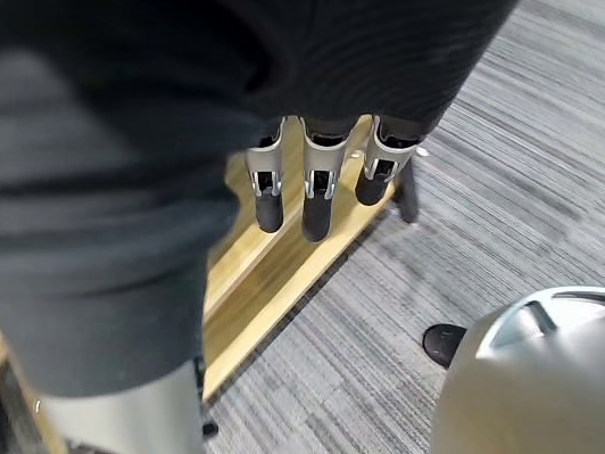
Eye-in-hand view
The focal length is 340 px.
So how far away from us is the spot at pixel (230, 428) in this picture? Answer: 23.4 inches
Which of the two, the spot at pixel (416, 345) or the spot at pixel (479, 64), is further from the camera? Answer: the spot at pixel (479, 64)
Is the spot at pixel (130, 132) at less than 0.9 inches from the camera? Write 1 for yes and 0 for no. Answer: 0
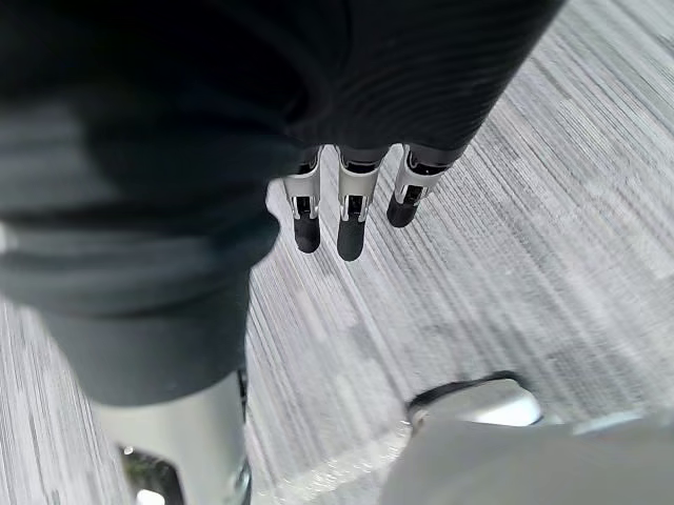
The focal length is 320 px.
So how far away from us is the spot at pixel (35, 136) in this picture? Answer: 1.3 inches
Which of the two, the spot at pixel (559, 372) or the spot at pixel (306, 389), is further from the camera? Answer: the spot at pixel (306, 389)
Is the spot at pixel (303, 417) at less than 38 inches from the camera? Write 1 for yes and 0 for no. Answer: 1
